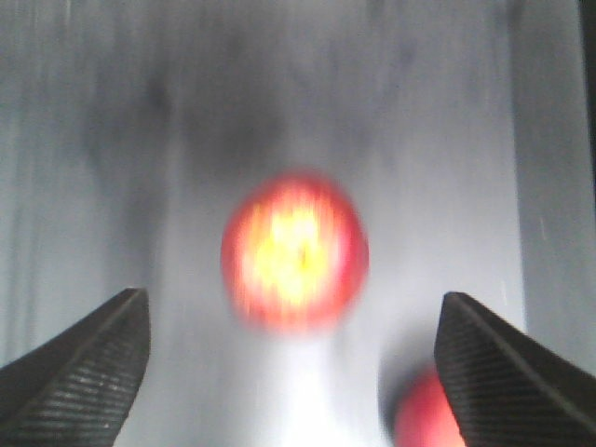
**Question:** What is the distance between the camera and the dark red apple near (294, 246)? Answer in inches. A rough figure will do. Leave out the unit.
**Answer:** 8

